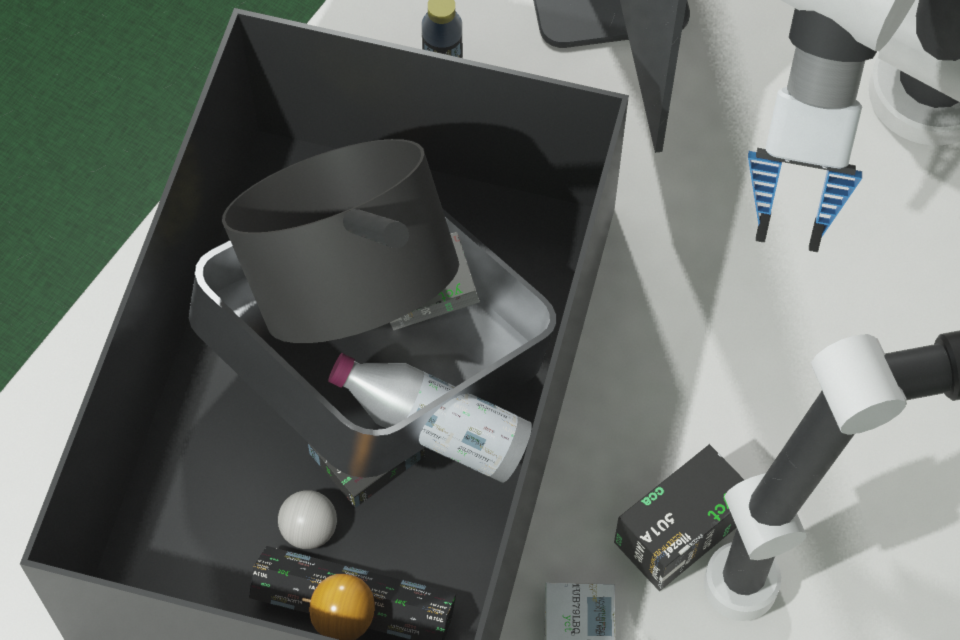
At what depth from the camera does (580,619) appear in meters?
1.899

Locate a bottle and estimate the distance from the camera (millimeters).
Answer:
(449, 426), 1872 millimeters

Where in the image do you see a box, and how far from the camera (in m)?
(390, 594), 1.887 m

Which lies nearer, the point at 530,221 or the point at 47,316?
the point at 530,221

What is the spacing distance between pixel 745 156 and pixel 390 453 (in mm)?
567

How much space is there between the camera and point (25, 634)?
192.1 centimetres

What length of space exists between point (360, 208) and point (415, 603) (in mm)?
379

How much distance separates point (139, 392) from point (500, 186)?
45.6cm

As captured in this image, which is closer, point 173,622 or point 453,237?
point 173,622

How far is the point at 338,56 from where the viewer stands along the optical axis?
2.001m

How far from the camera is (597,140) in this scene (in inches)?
79.30

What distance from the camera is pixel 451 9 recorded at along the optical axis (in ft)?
6.925

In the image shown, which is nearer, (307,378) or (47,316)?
(307,378)

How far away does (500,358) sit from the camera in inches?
78.80

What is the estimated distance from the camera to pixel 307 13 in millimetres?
3203

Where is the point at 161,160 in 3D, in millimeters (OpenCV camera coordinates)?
(-489, -245, 3078)

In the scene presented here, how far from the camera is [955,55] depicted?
2.048 metres

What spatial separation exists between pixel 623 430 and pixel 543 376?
0.099 meters

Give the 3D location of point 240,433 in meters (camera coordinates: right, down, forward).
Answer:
(-0.240, 0.114, 2.013)
